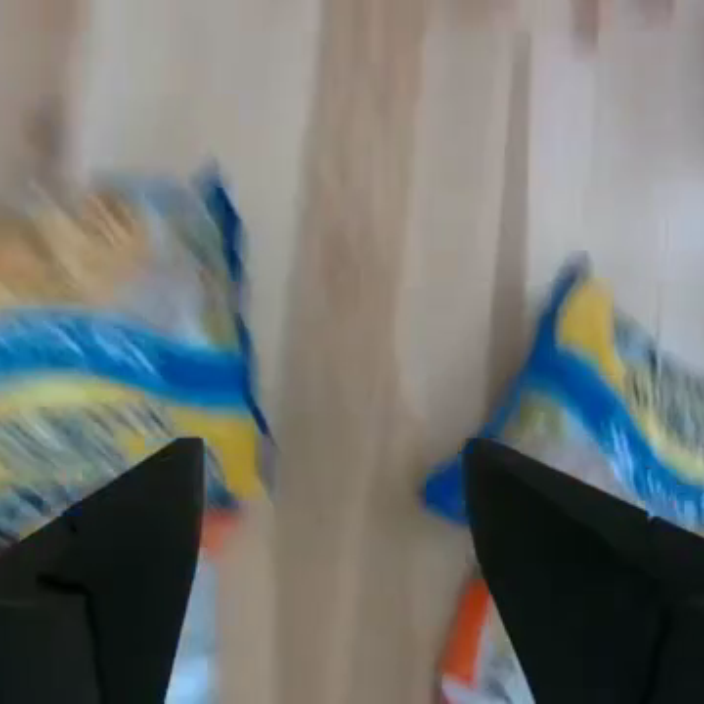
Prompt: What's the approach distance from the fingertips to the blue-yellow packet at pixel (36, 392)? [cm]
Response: I'd say 9.6 cm.

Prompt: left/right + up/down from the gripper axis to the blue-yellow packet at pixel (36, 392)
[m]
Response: Move 0.090 m left and 0.027 m down.

